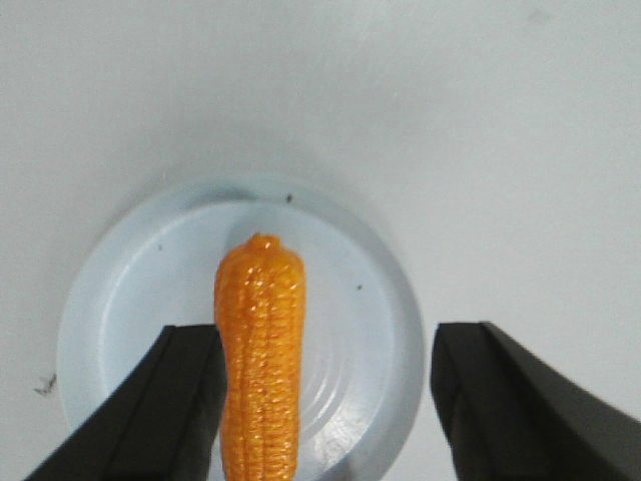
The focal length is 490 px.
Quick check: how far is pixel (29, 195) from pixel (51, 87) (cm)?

5.6 cm.

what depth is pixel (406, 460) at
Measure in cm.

27.0 cm.

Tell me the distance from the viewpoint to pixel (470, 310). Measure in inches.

10.5 in.

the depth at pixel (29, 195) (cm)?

25.5 cm.

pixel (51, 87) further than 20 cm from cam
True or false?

True.

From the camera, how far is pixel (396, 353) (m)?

0.264 m.

